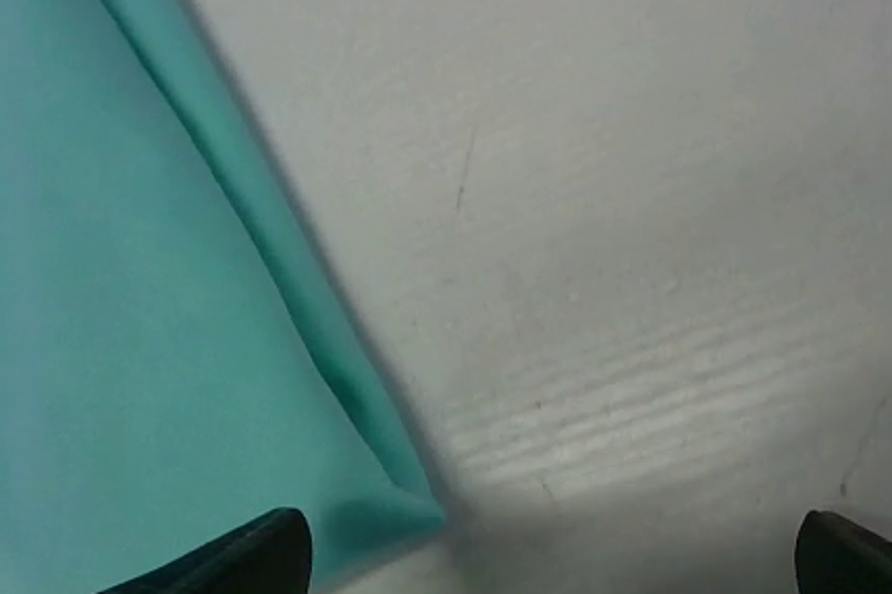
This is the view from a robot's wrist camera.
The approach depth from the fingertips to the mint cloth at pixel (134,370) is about five centimetres.
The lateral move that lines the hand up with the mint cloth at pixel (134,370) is ten centimetres left.
